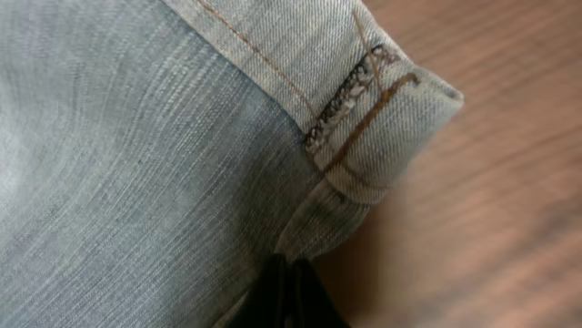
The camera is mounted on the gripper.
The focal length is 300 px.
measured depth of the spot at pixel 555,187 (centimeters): 8.9
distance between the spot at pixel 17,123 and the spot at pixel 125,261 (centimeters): 7.6
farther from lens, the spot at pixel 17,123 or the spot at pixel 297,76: spot at pixel 17,123
